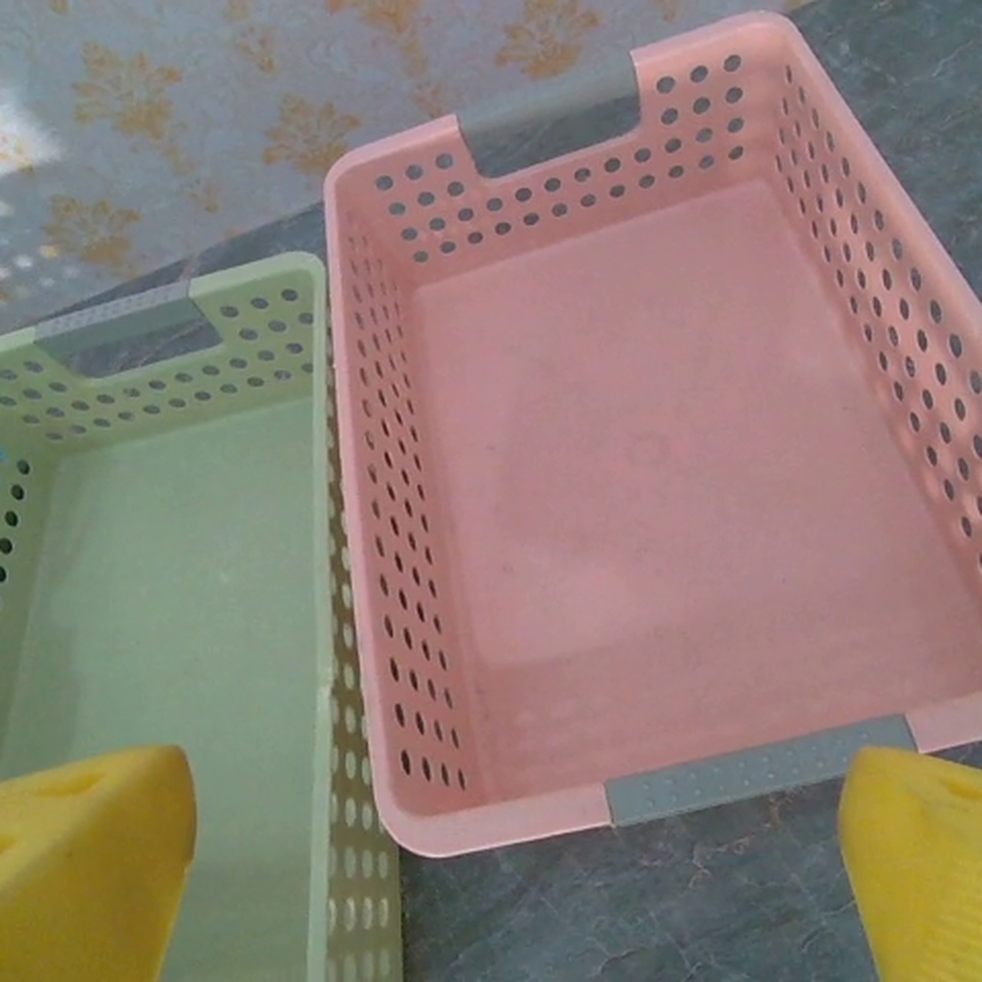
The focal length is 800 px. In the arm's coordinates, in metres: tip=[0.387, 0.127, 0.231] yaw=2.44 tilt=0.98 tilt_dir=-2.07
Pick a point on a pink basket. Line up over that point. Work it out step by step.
Pink basket: pixel (719, 510)
Going straight down, the gripper lands at: (694, 867)
Error right in the image ≈ 0.023 m
Error up in the image ≈ 0.131 m
Image right, in the arm's axes = (cos(yaw), sin(yaw)) = (cos(2.44), sin(2.44)) = (-0.764, 0.645)
Image up, in the arm's axes = (-sin(yaw), cos(yaw)) = (-0.645, -0.764)
Move = error right × image right + error up × image up = 0.023 × (-0.764, 0.645) + 0.131 × (-0.645, -0.764) = (-0.102, -0.085) m
Target = tip + move = (0.387, 0.127) + (-0.102, -0.085) = (0.285, 0.042) m
Length of the move = √((-0.102)² + (-0.085)²) = 0.133 m
Already lined up (within 0.02 m)? 0.133 ≥ 0.02, so no
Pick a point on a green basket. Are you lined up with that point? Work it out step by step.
Green basket: pixel (105, 563)
Going straight down, the gripper lands at: (694, 867)
Error right in the image ≈ -0.270 m
Error up in the image ≈ 0.137 m
Image right, in the arm's axes = (cos(yaw), sin(yaw)) = (cos(2.44), sin(2.44)) = (-0.764, 0.645)
Image up, in the arm's axes = (-sin(yaw), cos(yaw)) = (-0.645, -0.764)
Move = error right × image right + error up × image up = -0.270 × (-0.764, 0.645) + 0.137 × (-0.645, -0.764) = (0.118, -0.279) m
Target = tip + move = (0.387, 0.127) + (0.118, -0.279) = (0.505, -0.152) m
Length of the move = √(0.118² + (-0.279)²) = 0.303 m
Lined up (within 0.02 m)? 0.303 ≥ 0.02, so no
